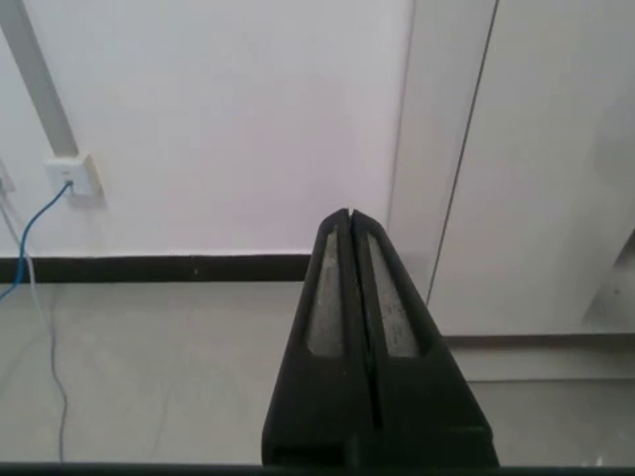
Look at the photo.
sensor-to-pixel (127,143) distance: 26.0 inches
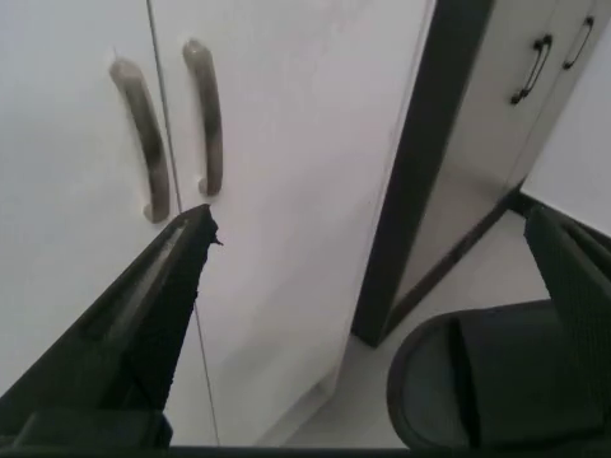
sensor-to-pixel (321,424) distance: 30.7 inches
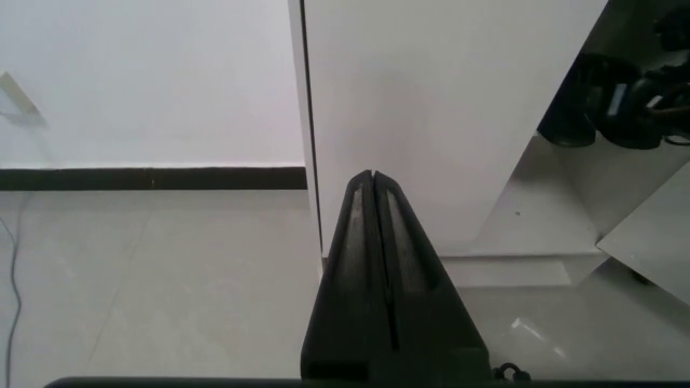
sensor-to-pixel (244,312) distance: 23.5 inches
